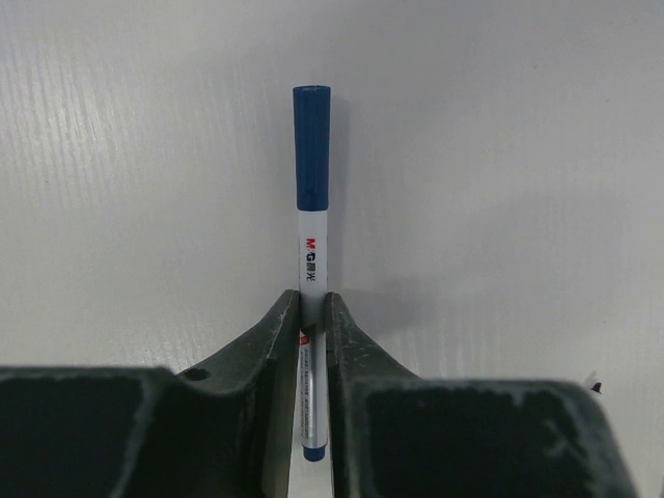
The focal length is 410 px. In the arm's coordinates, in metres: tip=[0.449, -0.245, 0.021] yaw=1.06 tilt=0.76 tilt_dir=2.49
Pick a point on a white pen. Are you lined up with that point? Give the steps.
White pen: pixel (312, 244)
Spot straight below the gripper: (331, 297)
Offset right in the image ≈ -0.008 m
Offset up in the image ≈ 0.022 m
Image right, in the arm's axes = (cos(yaw), sin(yaw)) = (cos(1.06), sin(1.06)) = (0.489, 0.872)
Image up, in the arm's axes = (-sin(yaw), cos(yaw)) = (-0.872, 0.489)
Move = offset right × image right + offset up × image up = -0.008 × (0.489, 0.872) + 0.022 × (-0.872, 0.489) = (-0.023, 0.004) m
New position = tip + move = (0.449, -0.245) + (-0.023, 0.004) = (0.426, -0.241) m
Distance to move = √((-0.023)² + 0.004²) = 0.023 m
Lined up (within 0.02 m)? 0.023 ≥ 0.02, so no
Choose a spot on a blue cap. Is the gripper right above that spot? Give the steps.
Blue cap: pixel (312, 146)
Spot straight below the gripper: (331, 297)
Offset right in the image ≈ -0.008 m
Offset up in the image ≈ 0.054 m
Image right, in the arm's axes = (cos(yaw), sin(yaw)) = (cos(1.06), sin(1.06)) = (0.489, 0.872)
Image up, in the arm's axes = (-sin(yaw), cos(yaw)) = (-0.872, 0.489)
Move = offset right × image right + offset up × image up = -0.008 × (0.489, 0.872) + 0.054 × (-0.872, 0.489) = (-0.051, 0.019) m
New position = tip + move = (0.449, -0.245) + (-0.051, 0.019) = (0.398, -0.226) m
Distance to move = √((-0.051)² + 0.019²) = 0.054 m
Lined up (within 0.02 m)? 0.054 ≥ 0.02, so no
